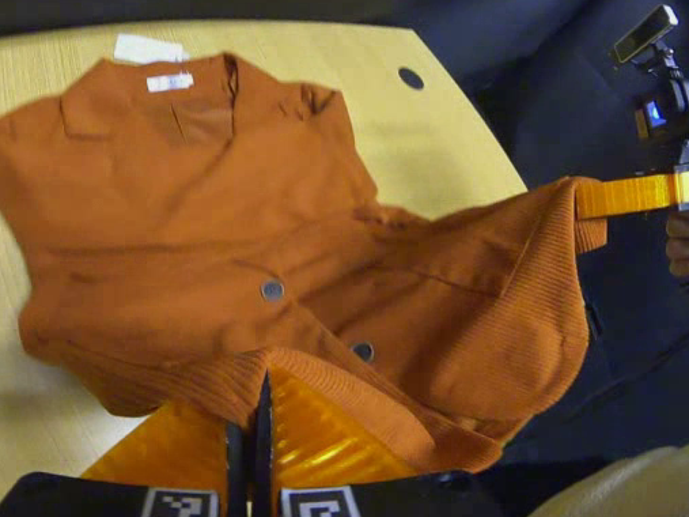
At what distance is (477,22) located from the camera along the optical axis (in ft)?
2.283

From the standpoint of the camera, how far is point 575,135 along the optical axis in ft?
3.562

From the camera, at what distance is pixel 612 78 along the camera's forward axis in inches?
35.48

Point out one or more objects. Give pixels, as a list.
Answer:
- rust-orange ribbed garment (201, 229)

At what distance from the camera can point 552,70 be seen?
86.4 centimetres

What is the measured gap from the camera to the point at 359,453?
0.094 metres

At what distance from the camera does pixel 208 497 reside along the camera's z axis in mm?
67

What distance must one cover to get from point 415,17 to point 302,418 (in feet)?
2.378

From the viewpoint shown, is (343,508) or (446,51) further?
(446,51)

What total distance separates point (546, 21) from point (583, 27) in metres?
0.099

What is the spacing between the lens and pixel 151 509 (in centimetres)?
6.0

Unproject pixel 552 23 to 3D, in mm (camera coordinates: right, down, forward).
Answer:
(526, -575, 797)

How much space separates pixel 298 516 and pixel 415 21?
0.768 m

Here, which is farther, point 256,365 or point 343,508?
point 256,365

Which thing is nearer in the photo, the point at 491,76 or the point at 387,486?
the point at 387,486

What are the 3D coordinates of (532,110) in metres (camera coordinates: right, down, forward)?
(0.504, -0.400, 0.994)

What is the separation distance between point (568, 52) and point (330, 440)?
1.065 m

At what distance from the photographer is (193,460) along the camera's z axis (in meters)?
0.085
